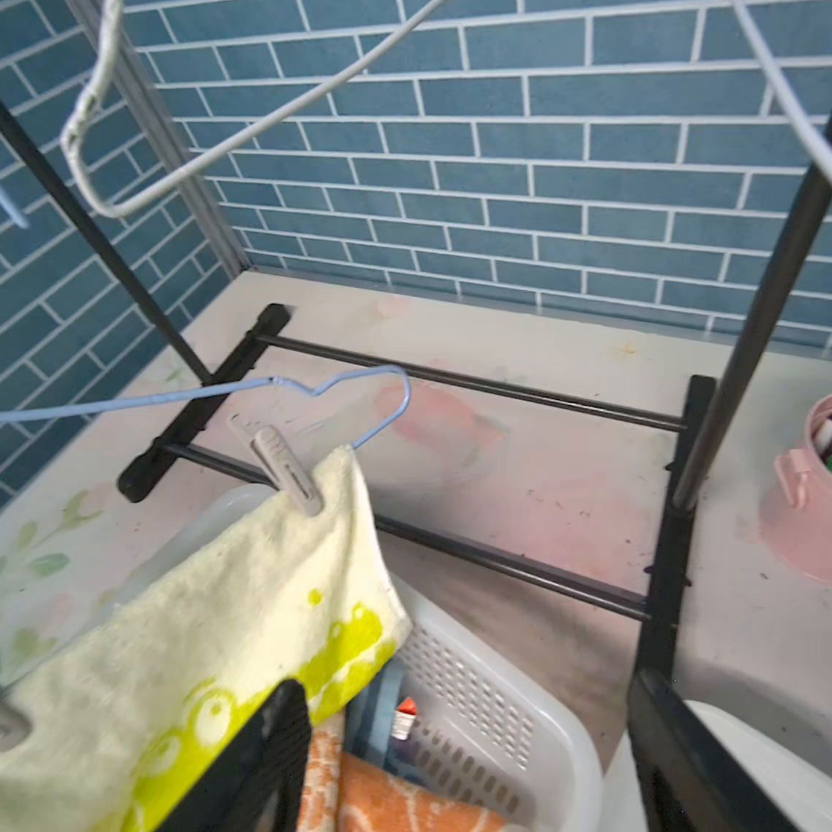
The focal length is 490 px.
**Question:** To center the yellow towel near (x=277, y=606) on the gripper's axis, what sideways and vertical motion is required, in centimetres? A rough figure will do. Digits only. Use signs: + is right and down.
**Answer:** [-12, 15]

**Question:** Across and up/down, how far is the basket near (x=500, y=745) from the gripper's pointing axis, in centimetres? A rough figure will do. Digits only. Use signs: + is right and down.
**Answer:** [3, 26]

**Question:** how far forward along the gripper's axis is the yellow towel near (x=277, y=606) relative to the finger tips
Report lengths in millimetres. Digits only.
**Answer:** 165

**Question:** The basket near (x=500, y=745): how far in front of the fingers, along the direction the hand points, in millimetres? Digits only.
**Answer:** 146

